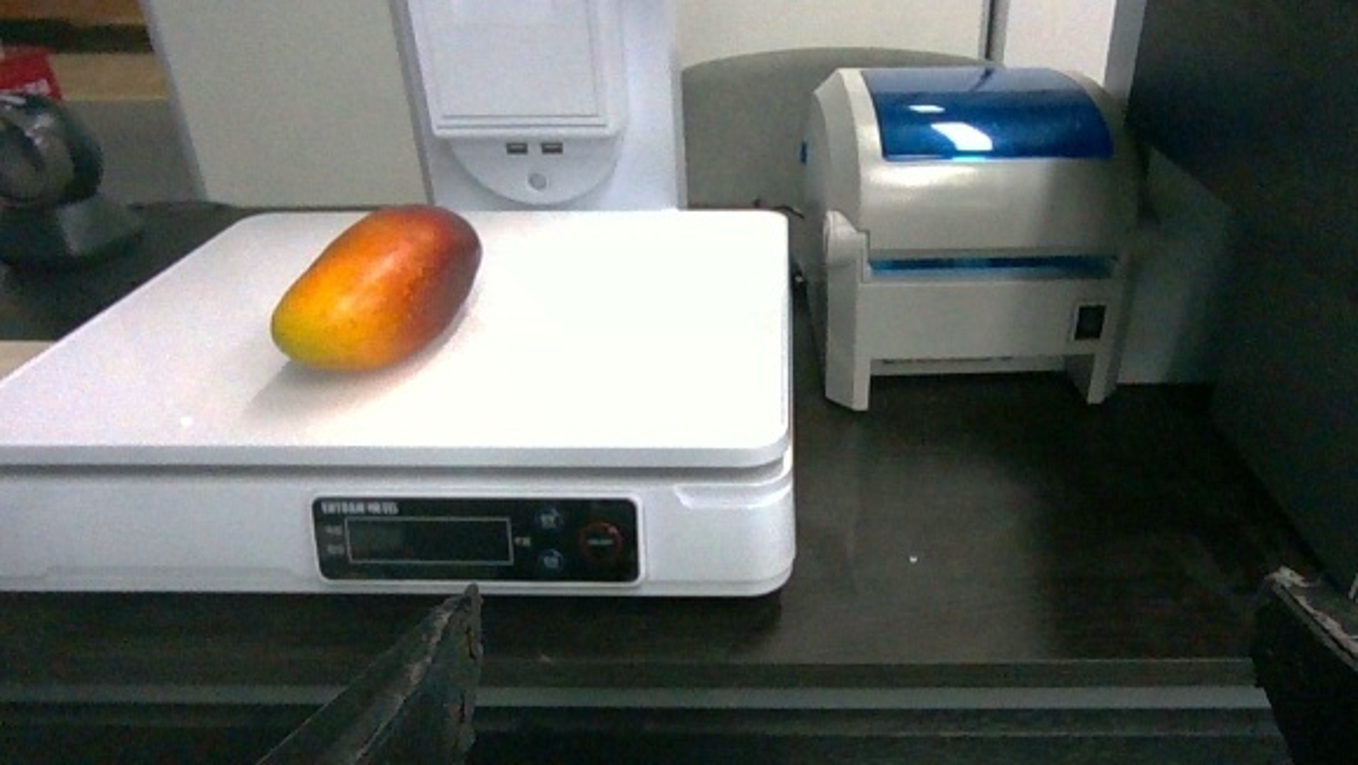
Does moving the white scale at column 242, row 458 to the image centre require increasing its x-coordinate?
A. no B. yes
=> B
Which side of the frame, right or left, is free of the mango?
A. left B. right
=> B
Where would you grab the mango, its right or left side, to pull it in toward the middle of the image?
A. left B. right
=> B
